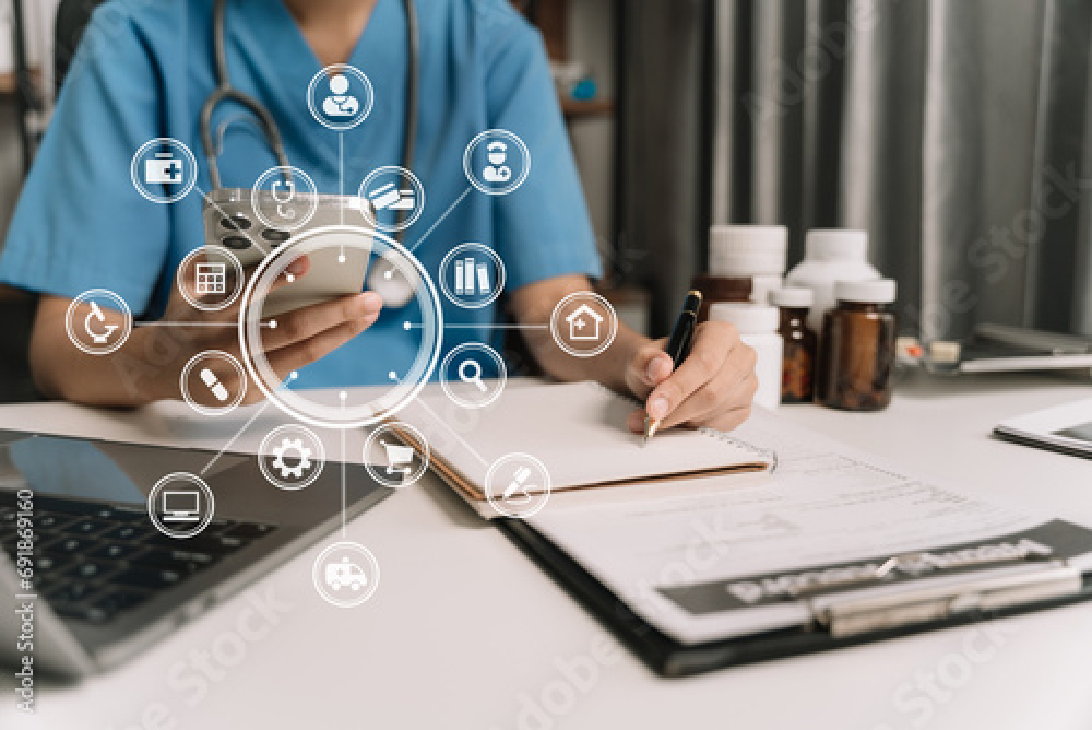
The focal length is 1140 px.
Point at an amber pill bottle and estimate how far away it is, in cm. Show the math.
Position in the image: (857, 348)
Edge pixels: (848, 409), (868, 283)
Apparent size = sqrt((868 - 848)**2 + (409 - 283)**2) = 128 px
Physical size ~ 9.8 cm
Distance = focal length * physical size / apparent size = 1140 * 9.8 / 128 = 87.3 cm
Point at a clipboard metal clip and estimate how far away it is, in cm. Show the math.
Position in the image: (938, 595)
Edge pixels: (809, 608), (1077, 569)
Apparent size = sqrt((1077 - 809)**2 + (608 - 569)**2) = 271 px
Physical size ~ 12.0 cm
Distance = focal length * physical size / apparent size = 1140 * 12.0 / 271 = 50.5 cm
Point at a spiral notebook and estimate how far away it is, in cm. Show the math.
Position in the image: (566, 442)
Edge pixels: (400, 420), (772, 455)
Apparent size = sqrt((772 - 400)**2 + (455 - 420)**2) = 374 px
Physical size ~ 22.4 cm
Distance = focal length * physical size / apparent size = 1140 * 22.4 / 374 = 68.3 cm
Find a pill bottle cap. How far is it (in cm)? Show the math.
Position in the image: (748, 315)
Edge pixels: (710, 311), (778, 322)
Apparent size = sqrt((778 - 710)**2 + (322 - 311)**2) = 69 px
Physical size ~ 5.1 cm
Distance = focal length * physical size / apparent size = 1140 * 5.1 / 69 = 84.3 cm
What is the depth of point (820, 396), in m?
0.90
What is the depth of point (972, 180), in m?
1.20
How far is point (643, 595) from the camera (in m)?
0.50
